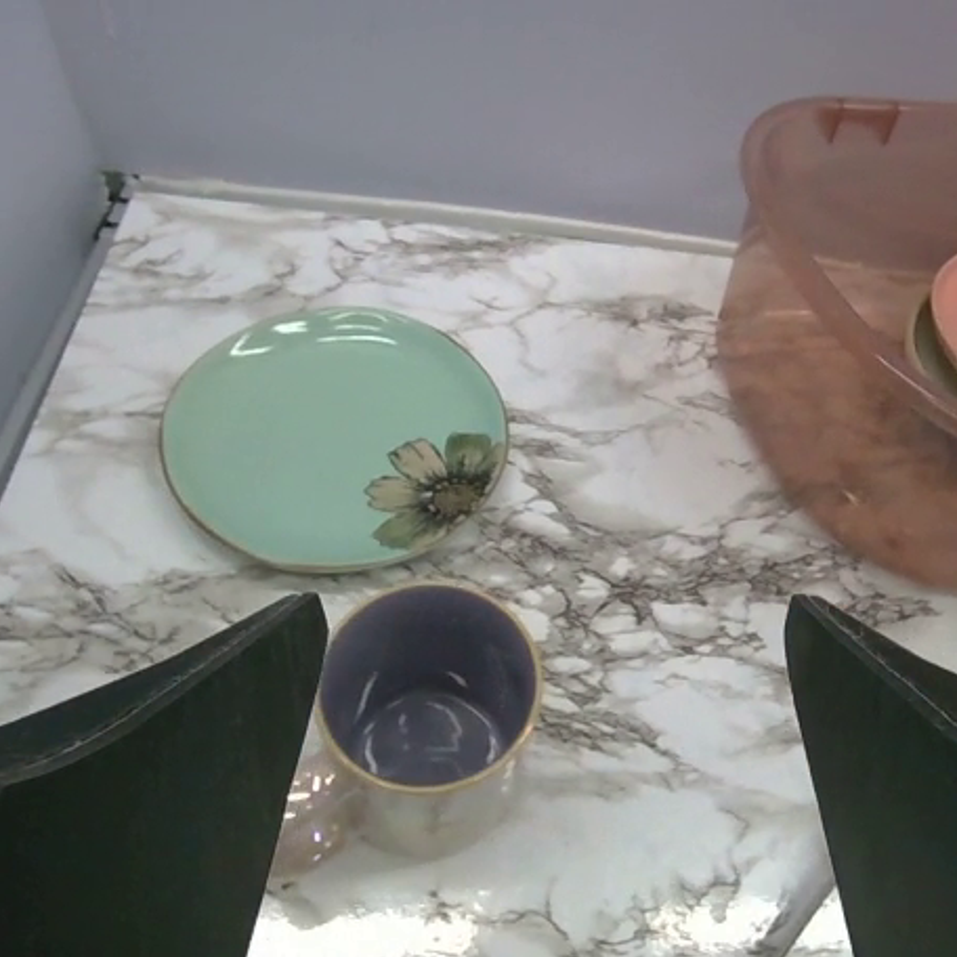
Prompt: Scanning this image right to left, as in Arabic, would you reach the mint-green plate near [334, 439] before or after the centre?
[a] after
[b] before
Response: [a]

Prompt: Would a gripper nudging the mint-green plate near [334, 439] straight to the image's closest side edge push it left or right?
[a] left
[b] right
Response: [a]

